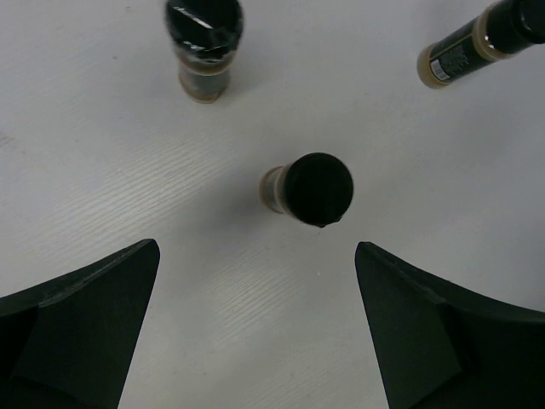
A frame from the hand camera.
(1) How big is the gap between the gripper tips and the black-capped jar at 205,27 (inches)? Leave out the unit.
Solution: 4.4
